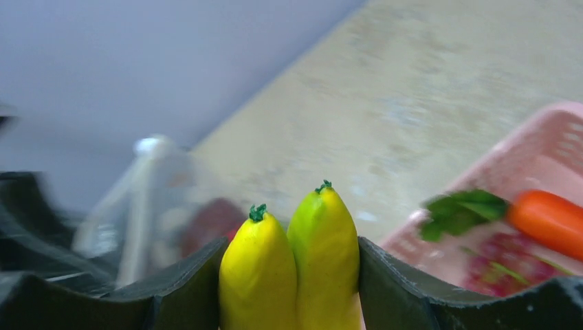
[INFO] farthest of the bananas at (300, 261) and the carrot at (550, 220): the carrot
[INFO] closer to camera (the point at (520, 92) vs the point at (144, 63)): the point at (520, 92)
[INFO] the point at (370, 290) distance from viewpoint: 0.112 m
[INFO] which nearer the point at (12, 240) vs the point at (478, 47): the point at (12, 240)
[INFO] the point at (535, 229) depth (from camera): 0.249 m
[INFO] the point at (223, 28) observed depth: 0.492 m
